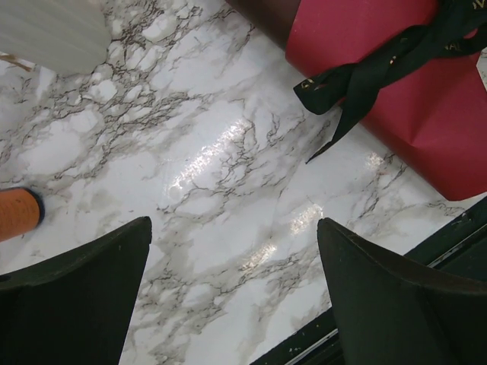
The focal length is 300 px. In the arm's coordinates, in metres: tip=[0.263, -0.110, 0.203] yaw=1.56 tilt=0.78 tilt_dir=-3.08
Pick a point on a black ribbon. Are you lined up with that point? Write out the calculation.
Black ribbon: at (359, 81)
Going straight down, the gripper lands at: (251, 186)
Gap right in the picture: about 0.091 m
Gap up in the picture: about 0.094 m
Picture right, in the arm's axes = (cos(yaw), sin(yaw)) = (cos(1.56), sin(1.56)) = (0.011, 1.000)
Picture up, in the arm's axes = (-sin(yaw), cos(yaw)) = (-1.000, 0.011)
Move = gap right * picture right + gap up * picture up = 0.091 * (0.011, 1.000) + 0.094 * (-1.000, 0.011) = (-0.093, 0.092) m
Target = tip + move = (0.263, -0.110) + (-0.093, 0.092) = (0.170, -0.018) m
Length of the move = sqrt((-0.093)^2 + 0.092^2) = 0.131 m
Lined up (within 0.02 m)? 0.131 >= 0.02, so no
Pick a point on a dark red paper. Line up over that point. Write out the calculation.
Dark red paper: at (428, 115)
Going straight down, the gripper lands at: (251, 186)
Gap right in the picture: about 0.161 m
Gap up in the picture: about 0.070 m
Picture right, in the arm's axes = (cos(yaw), sin(yaw)) = (cos(1.56), sin(1.56)) = (0.011, 1.000)
Picture up, in the arm's axes = (-sin(yaw), cos(yaw)) = (-1.000, 0.011)
Move = gap right * picture right + gap up * picture up = 0.161 * (0.011, 1.000) + 0.070 * (-1.000, 0.011) = (-0.068, 0.162) m
Target = tip + move = (0.263, -0.110) + (-0.068, 0.162) = (0.195, 0.052) m
Length of the move = sqrt((-0.068)^2 + 0.162^2) = 0.176 m
Already lined up (within 0.02 m)? 0.176 >= 0.02, so no
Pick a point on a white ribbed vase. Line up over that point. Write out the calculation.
White ribbed vase: at (62, 36)
Going straight down, the gripper lands at: (251, 186)
Gap right in the picture: about -0.159 m
Gap up in the picture: about 0.137 m
Picture right, in the arm's axes = (cos(yaw), sin(yaw)) = (cos(1.56), sin(1.56)) = (0.011, 1.000)
Picture up, in the arm's axes = (-sin(yaw), cos(yaw)) = (-1.000, 0.011)
Move = gap right * picture right + gap up * picture up = -0.159 * (0.011, 1.000) + 0.137 * (-1.000, 0.011) = (-0.139, -0.157) m
Target = tip + move = (0.263, -0.110) + (-0.139, -0.157) = (0.124, -0.267) m
Length of the move = sqrt((-0.139)^2 + (-0.157)^2) = 0.210 m
Already lined up (within 0.02 m)? 0.210 >= 0.02, so no
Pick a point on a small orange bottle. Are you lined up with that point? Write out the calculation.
Small orange bottle: at (23, 211)
Going straight down, the gripper lands at: (251, 186)
Gap right in the picture: about -0.250 m
Gap up in the picture: about -0.026 m
Picture right, in the arm's axes = (cos(yaw), sin(yaw)) = (cos(1.56), sin(1.56)) = (0.011, 1.000)
Picture up, in the arm's axes = (-sin(yaw), cos(yaw)) = (-1.000, 0.011)
Move = gap right * picture right + gap up * picture up = -0.250 * (0.011, 1.000) + (-0.026) * (-1.000, 0.011) = (0.023, -0.250) m
Target = tip + move = (0.263, -0.110) + (0.023, -0.250) = (0.286, -0.360) m
Length of the move = sqrt(0.023^2 + (-0.250)^2) = 0.251 m
Lined up (within 0.02 m)? 0.251 >= 0.02, so no
